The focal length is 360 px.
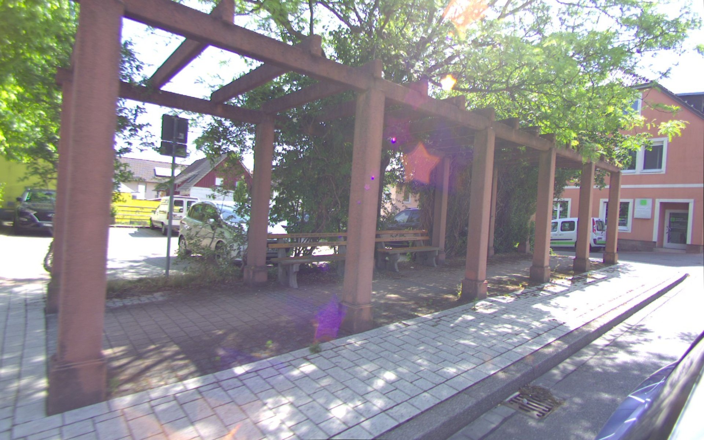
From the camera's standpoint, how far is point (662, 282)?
26.1ft

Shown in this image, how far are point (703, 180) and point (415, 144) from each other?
56.4ft

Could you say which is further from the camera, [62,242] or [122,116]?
[62,242]

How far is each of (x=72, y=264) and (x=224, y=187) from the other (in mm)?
4793

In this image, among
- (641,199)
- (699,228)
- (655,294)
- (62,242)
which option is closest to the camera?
(655,294)

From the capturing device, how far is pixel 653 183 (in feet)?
61.7

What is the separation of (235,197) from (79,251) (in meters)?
6.92

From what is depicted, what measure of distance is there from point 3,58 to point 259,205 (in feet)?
14.8

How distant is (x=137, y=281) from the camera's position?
5.59 metres

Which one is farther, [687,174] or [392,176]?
[687,174]

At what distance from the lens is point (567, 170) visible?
444 inches

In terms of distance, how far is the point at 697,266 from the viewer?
469 inches

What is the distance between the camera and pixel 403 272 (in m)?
7.75

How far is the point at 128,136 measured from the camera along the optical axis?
5.62 m

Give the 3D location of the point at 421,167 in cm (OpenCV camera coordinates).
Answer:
(189, -119, 924)

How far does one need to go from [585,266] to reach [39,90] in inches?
430

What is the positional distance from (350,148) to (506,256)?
6797 mm

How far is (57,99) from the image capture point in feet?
15.0

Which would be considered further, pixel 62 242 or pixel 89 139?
pixel 62 242

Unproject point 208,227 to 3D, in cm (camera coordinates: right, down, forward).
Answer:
(-229, 18, 601)

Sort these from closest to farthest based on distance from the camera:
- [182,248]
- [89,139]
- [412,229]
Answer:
1. [89,139]
2. [182,248]
3. [412,229]

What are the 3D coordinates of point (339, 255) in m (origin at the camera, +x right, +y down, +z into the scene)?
(-0.15, 0.71, 6.76)

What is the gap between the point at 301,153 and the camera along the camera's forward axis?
648cm
